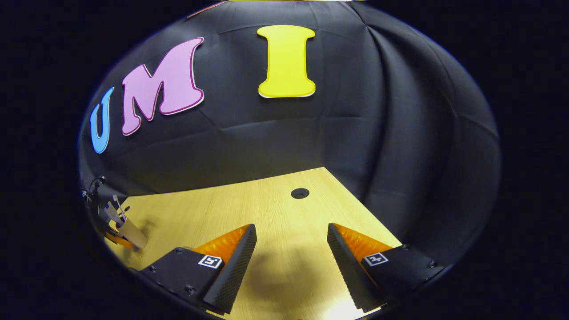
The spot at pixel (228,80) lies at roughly 0.304 m from the camera.
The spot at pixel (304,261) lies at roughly 0.190 m from the camera.
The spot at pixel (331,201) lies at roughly 0.344 m from the camera.
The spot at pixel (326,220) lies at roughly 0.283 m from the camera.
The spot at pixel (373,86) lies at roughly 0.374 m from the camera.
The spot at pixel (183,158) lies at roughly 0.387 m from the camera.
